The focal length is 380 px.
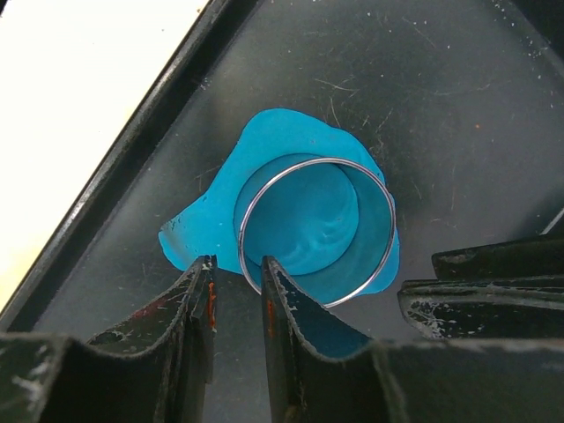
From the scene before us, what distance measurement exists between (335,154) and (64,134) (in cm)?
12.6

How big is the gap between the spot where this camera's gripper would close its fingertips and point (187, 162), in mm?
60

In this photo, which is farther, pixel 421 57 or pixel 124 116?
pixel 421 57

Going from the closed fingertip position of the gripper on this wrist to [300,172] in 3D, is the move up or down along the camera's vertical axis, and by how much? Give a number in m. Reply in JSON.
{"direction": "up", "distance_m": 0.040}

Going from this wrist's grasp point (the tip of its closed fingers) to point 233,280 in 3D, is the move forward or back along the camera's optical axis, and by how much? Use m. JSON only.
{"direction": "forward", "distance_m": 0.052}

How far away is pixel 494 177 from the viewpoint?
0.729ft

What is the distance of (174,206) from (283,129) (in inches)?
2.51

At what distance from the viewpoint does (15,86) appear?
151 mm

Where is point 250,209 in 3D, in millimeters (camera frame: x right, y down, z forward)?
(-14, -1, 172)

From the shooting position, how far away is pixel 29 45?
14.9 cm

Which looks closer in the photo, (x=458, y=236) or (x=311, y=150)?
(x=311, y=150)

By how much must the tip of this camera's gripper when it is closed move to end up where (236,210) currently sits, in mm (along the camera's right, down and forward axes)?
(-5, -22, 37)

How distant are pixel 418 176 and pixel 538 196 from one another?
0.261ft

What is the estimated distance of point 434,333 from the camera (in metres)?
0.140

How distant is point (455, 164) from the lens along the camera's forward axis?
21.4 centimetres

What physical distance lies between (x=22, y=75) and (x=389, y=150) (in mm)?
174

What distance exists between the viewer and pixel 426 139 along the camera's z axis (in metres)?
0.205

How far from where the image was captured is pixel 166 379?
0.063 metres

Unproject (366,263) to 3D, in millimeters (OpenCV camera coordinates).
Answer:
(41, 26, 195)

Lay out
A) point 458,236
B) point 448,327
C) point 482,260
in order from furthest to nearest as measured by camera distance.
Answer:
point 458,236, point 482,260, point 448,327

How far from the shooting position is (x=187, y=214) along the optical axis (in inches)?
7.22

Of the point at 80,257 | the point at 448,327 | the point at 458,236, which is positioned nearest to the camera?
the point at 448,327

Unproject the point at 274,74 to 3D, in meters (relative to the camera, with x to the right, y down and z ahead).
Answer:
(-0.004, -0.063, 0.177)

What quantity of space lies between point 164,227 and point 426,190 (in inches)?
5.51

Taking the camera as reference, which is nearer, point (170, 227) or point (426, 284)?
point (426, 284)

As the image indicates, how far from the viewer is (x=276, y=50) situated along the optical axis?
17.4cm
